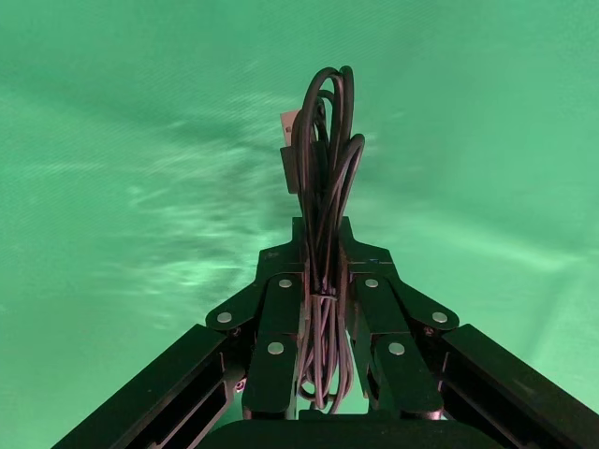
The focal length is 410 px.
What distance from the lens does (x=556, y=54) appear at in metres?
0.19

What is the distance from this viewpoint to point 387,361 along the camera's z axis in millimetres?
85

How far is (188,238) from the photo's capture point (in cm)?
19.2

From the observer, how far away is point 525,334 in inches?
9.26

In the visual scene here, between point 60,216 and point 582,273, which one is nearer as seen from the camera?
point 60,216

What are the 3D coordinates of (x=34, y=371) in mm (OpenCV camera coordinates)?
(-130, 72, 197)

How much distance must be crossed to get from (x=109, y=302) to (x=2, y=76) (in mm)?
106

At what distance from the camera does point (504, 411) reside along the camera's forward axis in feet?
0.27

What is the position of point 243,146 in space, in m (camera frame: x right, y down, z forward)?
(-0.025, -0.035, 0.185)

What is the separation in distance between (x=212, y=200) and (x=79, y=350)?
10.0 centimetres

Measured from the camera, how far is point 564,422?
7.3 cm

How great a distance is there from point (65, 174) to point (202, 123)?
6.4 centimetres

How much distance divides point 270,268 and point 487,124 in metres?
0.14

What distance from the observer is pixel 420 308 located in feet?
0.34

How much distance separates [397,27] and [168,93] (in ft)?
0.34

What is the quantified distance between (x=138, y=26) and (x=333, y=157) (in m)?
0.10

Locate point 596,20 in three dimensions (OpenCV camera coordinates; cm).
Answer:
(14.0, -9.7, 19.3)

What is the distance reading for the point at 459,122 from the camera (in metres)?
0.20

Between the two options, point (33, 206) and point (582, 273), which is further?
point (582, 273)

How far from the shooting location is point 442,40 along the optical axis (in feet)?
0.60
